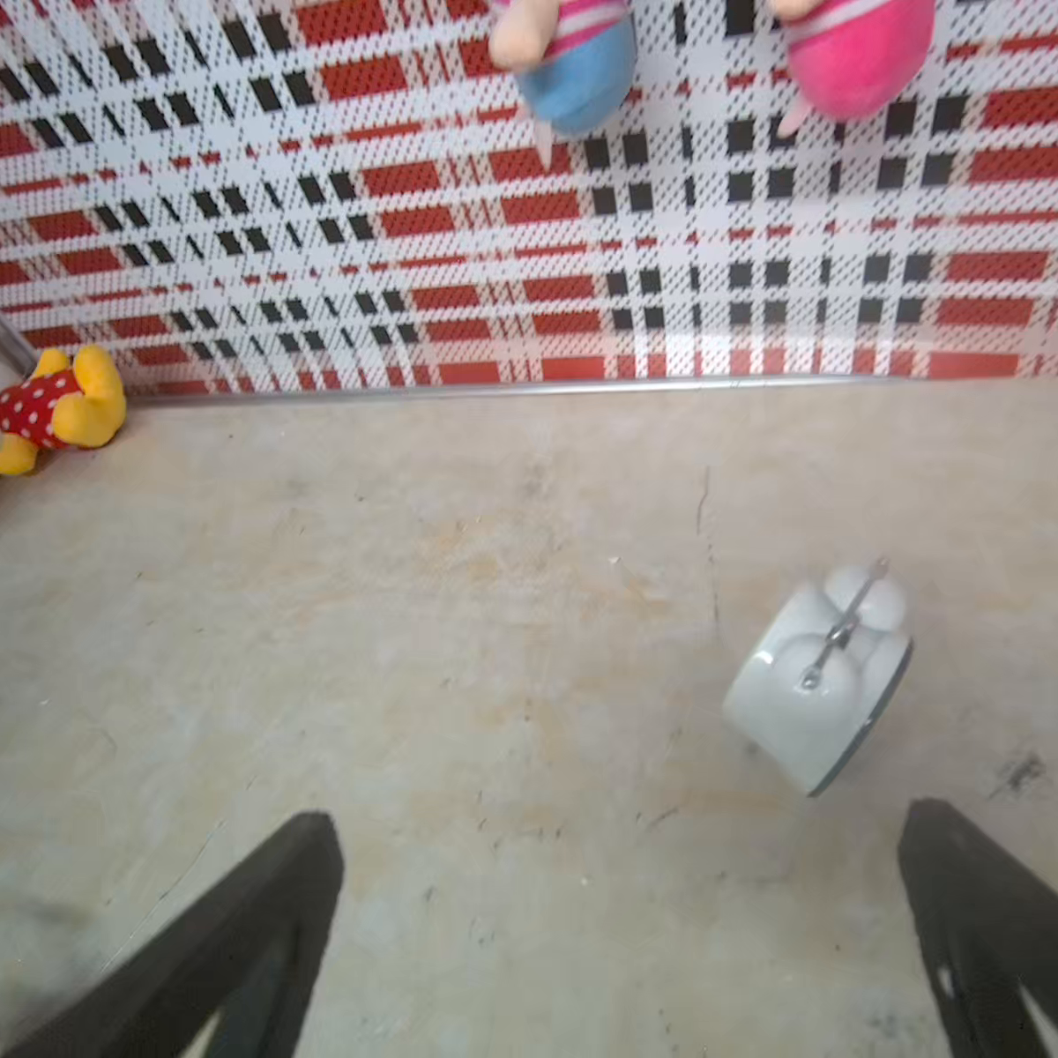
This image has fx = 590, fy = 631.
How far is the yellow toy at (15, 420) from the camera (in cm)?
59.5
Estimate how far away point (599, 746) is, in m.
0.32
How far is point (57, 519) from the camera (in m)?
0.54
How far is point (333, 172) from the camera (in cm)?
51.3
